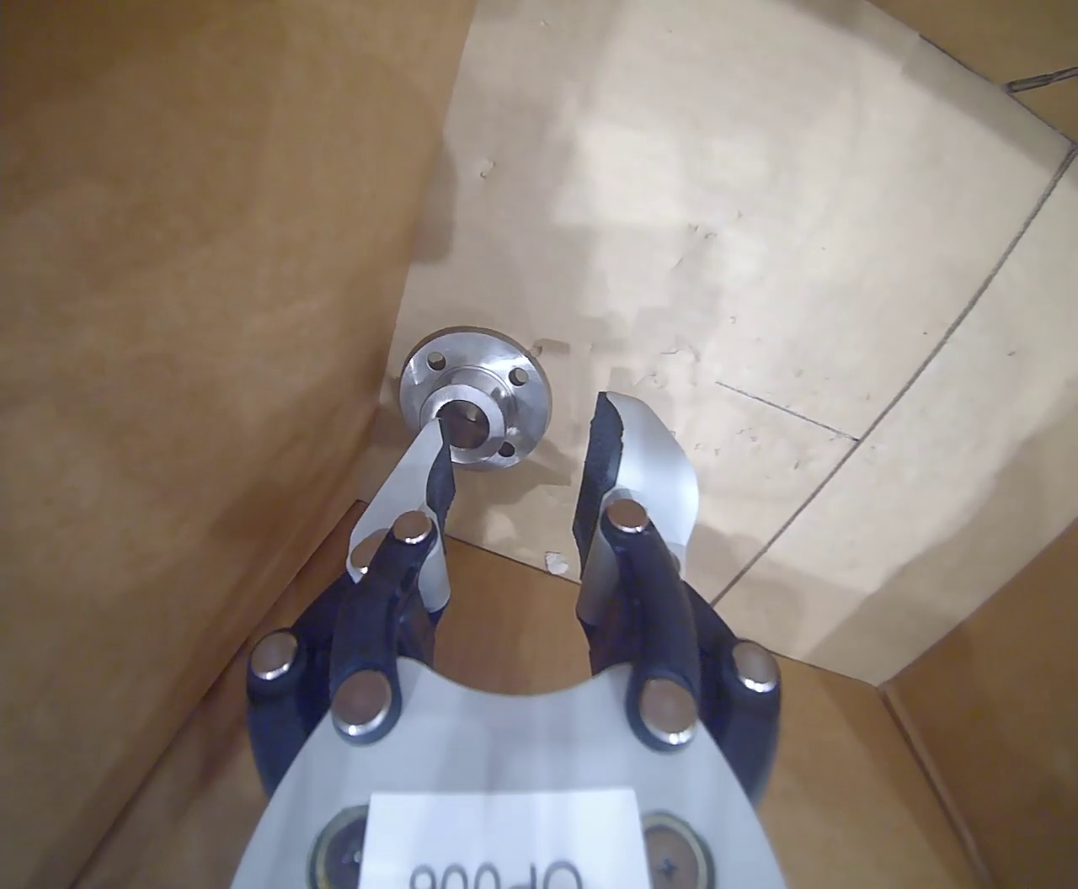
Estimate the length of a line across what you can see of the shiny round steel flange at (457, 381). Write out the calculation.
True size ≈ 5.5 cm
Edges: (415, 348), (537, 442)
Apparent size = √((537 - 415)² + (442 - 348)²) = 154 px
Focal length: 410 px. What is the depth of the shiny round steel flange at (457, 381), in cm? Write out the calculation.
Distance = focal length × true size / apparent size = 410 × 5.5 / 154 = 14.6 cm
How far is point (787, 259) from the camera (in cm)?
12.3
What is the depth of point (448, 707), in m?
0.060
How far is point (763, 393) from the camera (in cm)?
14.3
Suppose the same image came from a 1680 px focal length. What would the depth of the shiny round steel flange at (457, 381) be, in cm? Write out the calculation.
Distance = focal length × true size / apparent size = 1680 × 5.5 / 154 = 60.0 cm
